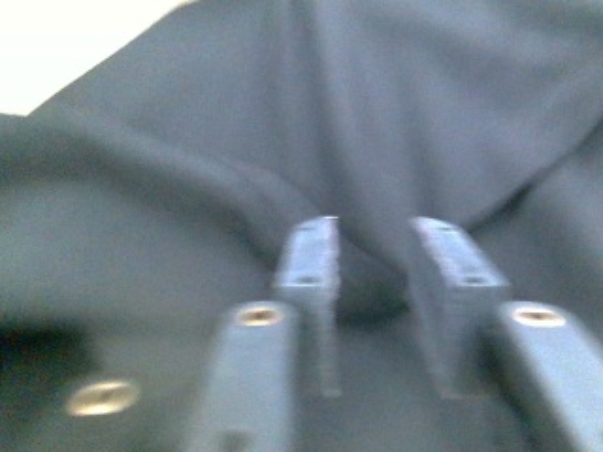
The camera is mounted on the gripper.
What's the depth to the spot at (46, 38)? 27.4cm.
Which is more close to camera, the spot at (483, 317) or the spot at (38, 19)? The spot at (483, 317).
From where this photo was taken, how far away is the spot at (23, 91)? 24.9cm.
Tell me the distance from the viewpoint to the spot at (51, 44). 27.0cm.
